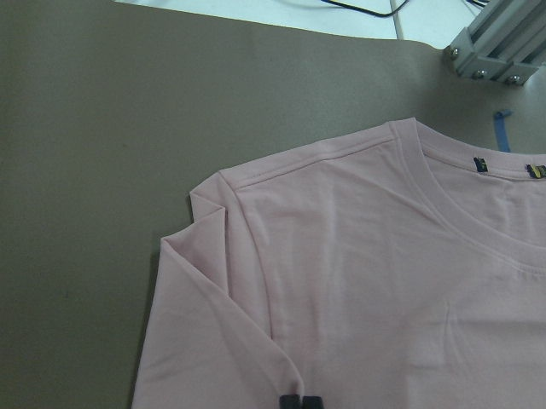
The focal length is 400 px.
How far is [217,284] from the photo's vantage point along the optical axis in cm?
21.9

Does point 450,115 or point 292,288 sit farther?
point 450,115

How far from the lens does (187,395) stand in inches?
7.65

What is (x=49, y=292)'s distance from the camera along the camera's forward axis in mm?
200

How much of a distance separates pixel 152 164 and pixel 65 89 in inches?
2.91

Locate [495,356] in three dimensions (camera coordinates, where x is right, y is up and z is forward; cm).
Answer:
(13.4, -9.1, 23.9)

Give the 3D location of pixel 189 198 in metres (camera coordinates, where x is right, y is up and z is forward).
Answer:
(-0.050, 0.005, 0.237)

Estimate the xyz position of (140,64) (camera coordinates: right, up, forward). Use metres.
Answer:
(-0.089, 0.095, 0.265)

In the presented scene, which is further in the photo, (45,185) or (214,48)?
(214,48)

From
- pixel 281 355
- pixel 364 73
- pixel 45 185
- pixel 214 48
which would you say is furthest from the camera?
pixel 364 73

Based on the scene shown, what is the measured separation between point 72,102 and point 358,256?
0.657 ft

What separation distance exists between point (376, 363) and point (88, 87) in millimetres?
240

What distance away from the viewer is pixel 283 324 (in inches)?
8.60

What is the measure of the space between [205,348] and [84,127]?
148mm

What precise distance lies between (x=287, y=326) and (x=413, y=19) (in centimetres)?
45.6

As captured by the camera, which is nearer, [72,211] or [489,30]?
[72,211]

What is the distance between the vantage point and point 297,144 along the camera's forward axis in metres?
0.268

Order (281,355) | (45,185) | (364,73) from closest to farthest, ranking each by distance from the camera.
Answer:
(281,355)
(45,185)
(364,73)

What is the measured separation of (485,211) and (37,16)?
1.094 feet

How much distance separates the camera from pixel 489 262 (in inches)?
10.40

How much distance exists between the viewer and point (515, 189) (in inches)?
11.60

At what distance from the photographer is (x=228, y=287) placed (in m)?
0.221

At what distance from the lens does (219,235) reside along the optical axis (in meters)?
0.231
